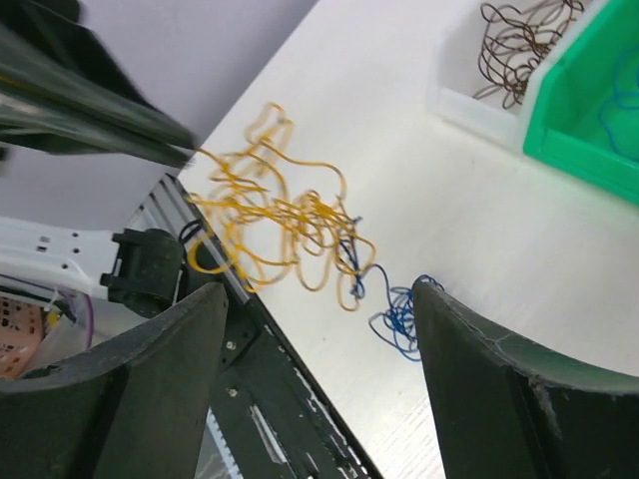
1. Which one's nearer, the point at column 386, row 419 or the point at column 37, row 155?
The point at column 386, row 419
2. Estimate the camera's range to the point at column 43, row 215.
0.70 metres
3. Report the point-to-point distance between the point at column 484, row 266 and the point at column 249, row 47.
0.57 metres
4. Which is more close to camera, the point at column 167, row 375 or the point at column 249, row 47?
The point at column 167, row 375
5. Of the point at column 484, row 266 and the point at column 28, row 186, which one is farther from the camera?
The point at column 28, row 186
